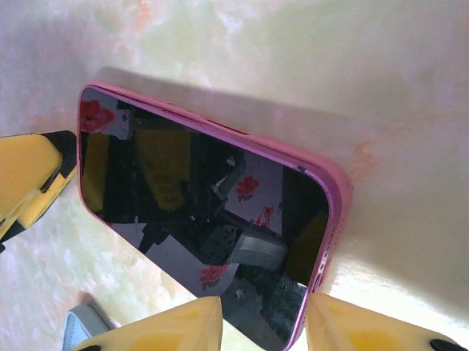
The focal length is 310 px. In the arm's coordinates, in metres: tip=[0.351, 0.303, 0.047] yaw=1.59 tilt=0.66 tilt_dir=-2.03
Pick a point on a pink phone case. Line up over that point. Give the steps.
Pink phone case: at (328, 174)
Spot straight below the gripper: (285, 292)
Offset right in the picture: about 0.012 m
Offset up in the picture: about 0.039 m
Picture right, in the arm's axes = (cos(yaw), sin(yaw)) = (cos(1.59), sin(1.59)) = (-0.019, 1.000)
Picture up, in the arm's axes = (-sin(yaw), cos(yaw)) = (-1.000, -0.019)
Move = offset right * picture right + offset up * picture up = 0.012 * (-0.019, 1.000) + 0.039 * (-1.000, -0.019) = (-0.039, 0.011) m
Target = tip + move = (0.351, 0.303) + (-0.039, 0.011) = (0.312, 0.314) m
Length of the move = sqrt((-0.039)^2 + 0.011^2) = 0.041 m
Already lined up (within 0.02 m)? 0.041 >= 0.02, so no
